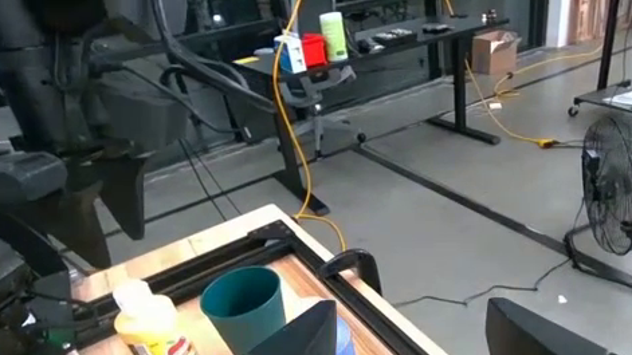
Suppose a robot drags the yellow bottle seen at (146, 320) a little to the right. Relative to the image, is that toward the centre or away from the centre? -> toward the centre
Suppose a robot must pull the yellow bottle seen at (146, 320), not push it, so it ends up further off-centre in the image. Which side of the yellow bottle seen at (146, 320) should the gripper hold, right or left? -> left
